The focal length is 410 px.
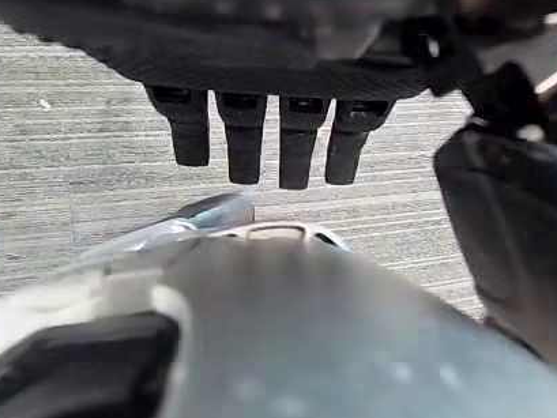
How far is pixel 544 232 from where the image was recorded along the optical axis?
69 millimetres

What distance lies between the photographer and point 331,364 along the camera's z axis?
0.242 feet

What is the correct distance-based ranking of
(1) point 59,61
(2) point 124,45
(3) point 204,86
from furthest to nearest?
(1) point 59,61 → (3) point 204,86 → (2) point 124,45

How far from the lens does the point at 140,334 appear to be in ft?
0.323

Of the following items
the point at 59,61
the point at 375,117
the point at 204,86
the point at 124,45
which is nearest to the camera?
the point at 124,45

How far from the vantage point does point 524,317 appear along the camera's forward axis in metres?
0.080

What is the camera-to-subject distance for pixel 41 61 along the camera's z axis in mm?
584

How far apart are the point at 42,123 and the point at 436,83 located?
0.635 meters

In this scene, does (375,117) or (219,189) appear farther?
(219,189)

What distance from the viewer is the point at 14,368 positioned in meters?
0.092

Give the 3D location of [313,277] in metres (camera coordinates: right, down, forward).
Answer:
(0.010, 0.019, 0.115)

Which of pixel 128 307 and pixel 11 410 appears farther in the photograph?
pixel 128 307

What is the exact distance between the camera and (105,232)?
619 millimetres

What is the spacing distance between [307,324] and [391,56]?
56 mm

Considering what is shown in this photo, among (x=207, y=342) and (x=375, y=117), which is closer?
(x=207, y=342)

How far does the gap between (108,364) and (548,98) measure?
9.4cm

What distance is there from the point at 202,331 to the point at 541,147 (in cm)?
7.6

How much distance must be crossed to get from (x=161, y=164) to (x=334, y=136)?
51.0cm

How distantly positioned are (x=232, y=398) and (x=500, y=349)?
0.047 meters

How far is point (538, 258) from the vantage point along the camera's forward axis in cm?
7.2

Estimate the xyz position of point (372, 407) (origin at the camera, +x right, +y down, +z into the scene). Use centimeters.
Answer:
(1.4, 2.9, 6.2)

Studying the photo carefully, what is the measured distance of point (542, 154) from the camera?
6.4 centimetres

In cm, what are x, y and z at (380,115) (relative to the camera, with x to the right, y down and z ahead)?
(3.4, -3.1, 13.3)
